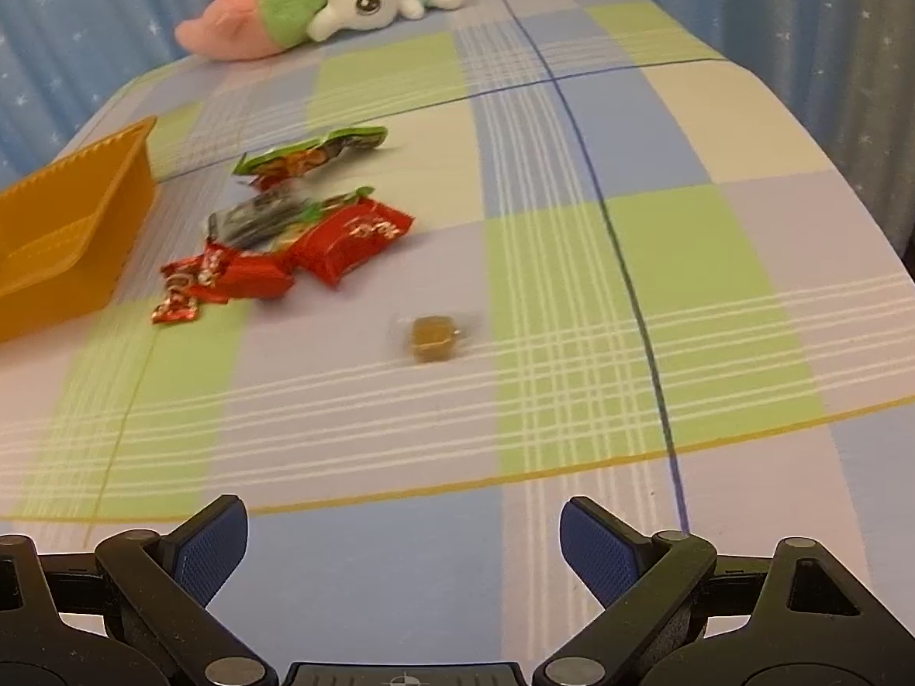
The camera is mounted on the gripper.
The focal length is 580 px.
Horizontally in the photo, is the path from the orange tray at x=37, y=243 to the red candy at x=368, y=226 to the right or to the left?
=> Right
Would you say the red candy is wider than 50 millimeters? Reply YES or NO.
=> NO
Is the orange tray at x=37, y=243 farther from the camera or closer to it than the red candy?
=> Farther
